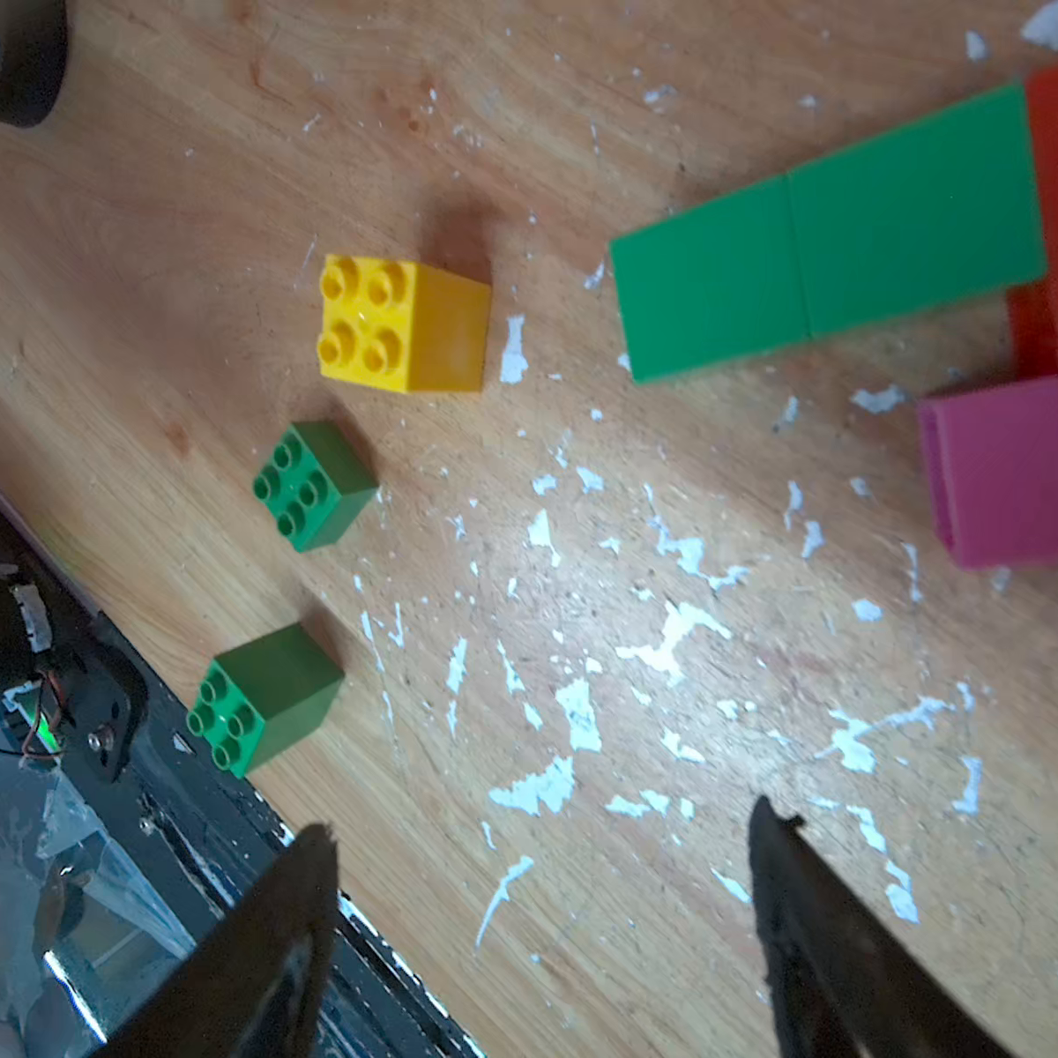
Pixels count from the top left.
Q1. What is the longest measurement of the yellow cube? Tell me briefly.
A1. Roughly 4.7 centimeters at its longest.

Q2. What distance separates the yellow cube located at (x=406, y=317) from the green brick located at (x=271, y=685)? Tell me briefly.
A2. About 14.0 centimeters apart.

